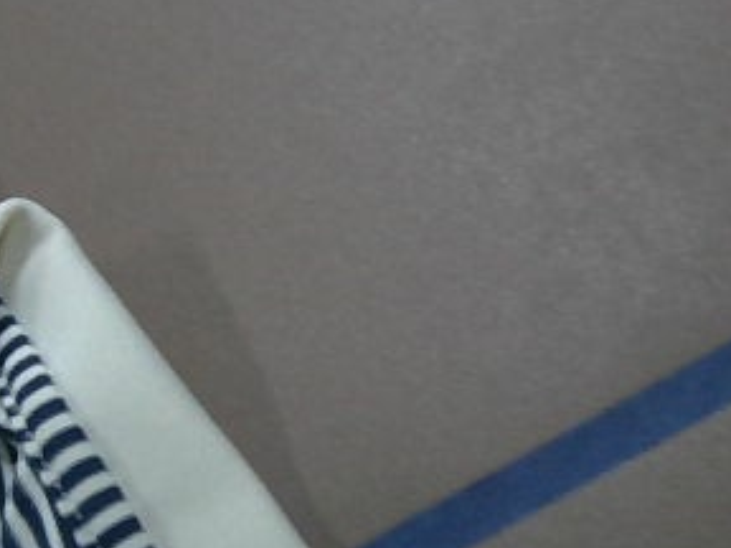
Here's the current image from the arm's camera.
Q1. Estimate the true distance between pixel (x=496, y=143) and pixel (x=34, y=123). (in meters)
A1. 0.108

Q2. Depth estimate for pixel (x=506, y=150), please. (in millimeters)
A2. 231

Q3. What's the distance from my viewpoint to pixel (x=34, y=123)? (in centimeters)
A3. 27.0

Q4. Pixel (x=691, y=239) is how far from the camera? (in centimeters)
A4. 21.1

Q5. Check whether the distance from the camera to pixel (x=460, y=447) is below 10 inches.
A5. yes

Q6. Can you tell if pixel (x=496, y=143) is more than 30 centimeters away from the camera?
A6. no

